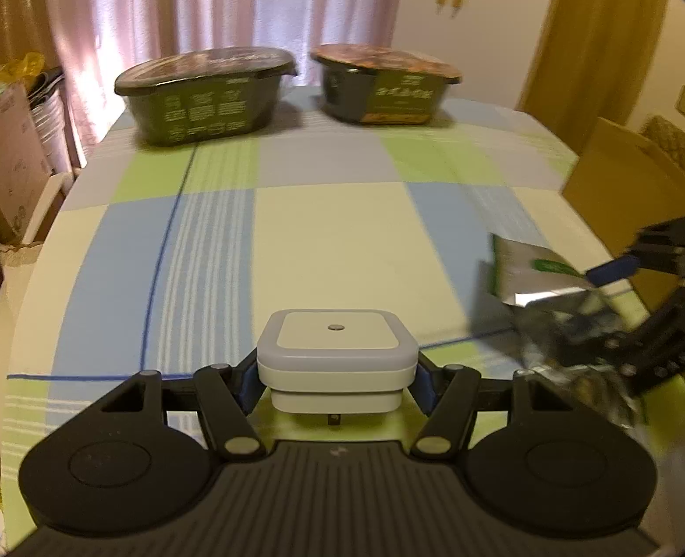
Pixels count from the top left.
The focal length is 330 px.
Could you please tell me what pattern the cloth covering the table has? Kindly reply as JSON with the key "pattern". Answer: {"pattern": "checked"}
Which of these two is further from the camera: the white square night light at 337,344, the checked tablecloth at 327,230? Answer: the checked tablecloth
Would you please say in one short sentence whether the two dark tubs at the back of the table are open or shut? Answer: Both tubs are shut, with their lids on.
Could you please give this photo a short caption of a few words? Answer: Gripper holding a small white device
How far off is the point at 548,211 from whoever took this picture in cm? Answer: 33.1 cm
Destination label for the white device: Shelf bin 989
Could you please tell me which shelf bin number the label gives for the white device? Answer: The label gives shelf bin 989.
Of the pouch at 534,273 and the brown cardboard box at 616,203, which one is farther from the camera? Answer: the brown cardboard box
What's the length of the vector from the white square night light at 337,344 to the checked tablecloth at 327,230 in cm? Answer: 15.3 cm
